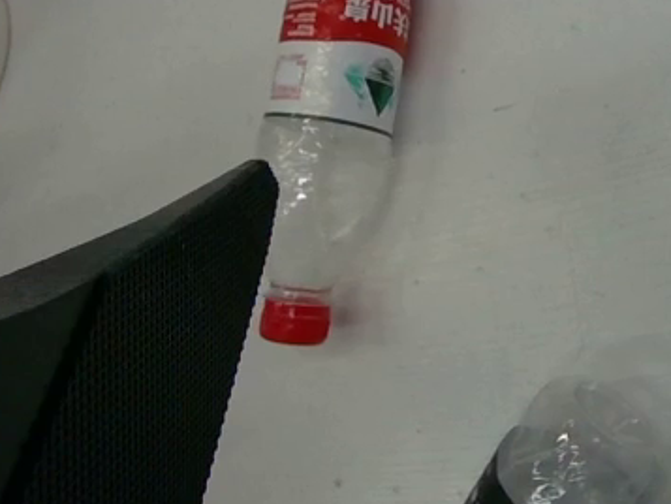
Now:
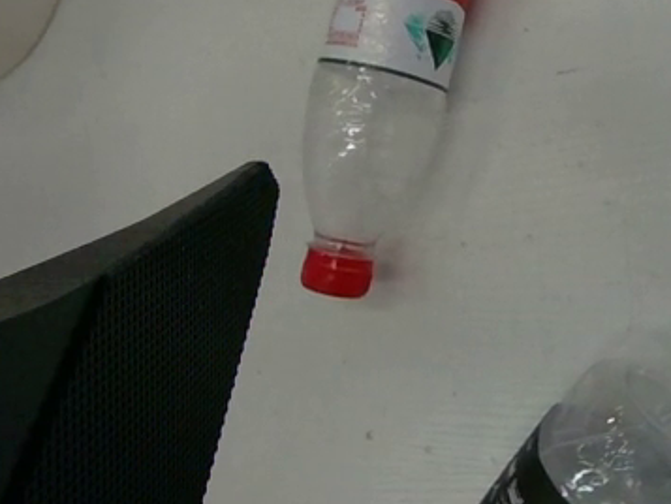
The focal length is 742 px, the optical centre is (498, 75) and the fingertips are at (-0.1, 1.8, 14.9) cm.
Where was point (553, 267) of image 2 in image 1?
[503, 296]
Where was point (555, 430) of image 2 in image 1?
[512, 451]
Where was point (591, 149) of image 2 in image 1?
[530, 180]
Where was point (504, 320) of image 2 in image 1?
[460, 353]
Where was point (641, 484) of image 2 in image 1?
[596, 492]
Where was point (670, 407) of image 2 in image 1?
[620, 418]
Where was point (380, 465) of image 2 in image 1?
out of view
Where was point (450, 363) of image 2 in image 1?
[411, 401]
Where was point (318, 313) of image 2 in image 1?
[279, 363]
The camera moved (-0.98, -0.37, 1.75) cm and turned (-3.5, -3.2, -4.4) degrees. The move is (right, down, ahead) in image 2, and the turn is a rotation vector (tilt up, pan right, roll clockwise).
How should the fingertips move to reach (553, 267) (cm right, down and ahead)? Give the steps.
In image 1: (503, 296)
Lens distortion: small
Corrected for the turn = (503, 296) rotated by (3.5, 3.2, 4.4) degrees = (529, 249)
Shift in x = 529 - 553 = -24 px
Pixels from centre = 529 - 498 = 31 px
Depth = (focal length × move right - pixels from centre × move ahead) / shift = (742 × (-0.98) - 31 × 1.75) / (-24) = (-727.16 - 54.25) / (-24) = -781.41 / (-24) = 32.6 cm
Right of the camera = (x - centre x) × depth / focal length = (553 - 498) × 32.6 / 742 = 2.4 cm
Down from the camera = (y - centre y) × depth / focal length = (267 - 75) × 32.6 / 742 = 8.4 cm
From the fingertips = (right, down, depth) - fingertips = (2.4, 8.4, 32.6) - (-0.1, 1.8, 14.9) = (2.5, 6.6, 17.7) cm
Between the fingers? no
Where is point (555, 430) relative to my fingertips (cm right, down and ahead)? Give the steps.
In image 1: (512, 451)
Lens distortion: small
Corrected for the turn = (512, 451) rotated by (3.5, 3.2, 4.4) degrees = (526, 398)
Shift in y = 398 - 430 = -32 px
Pixels from centre = 398 - 75 = 323 px
Depth = (focal length × move down - pixels from centre × move ahead) / shift = (742 × (-0.37) - 323 × 1.75) / (-32) = (-274.54 - 565.25) / (-32) = -839.79 / (-32) = 26.2 cm
Right of the camera = (x - centre x) × depth / focal length = (555 - 498) × 26.2 / 742 = 2.0 cm
Down from the camera = (y - centre y) × depth / focal length = (430 - 75) × 26.2 / 742 = 12.5 cm
From the fingertips = (right, down, depth) - fingertips = (2.0, 12.5, 26.2) - (-0.1, 1.8, 14.9) = (2.1, 10.7, 11.3) cm
Between the fingers? no
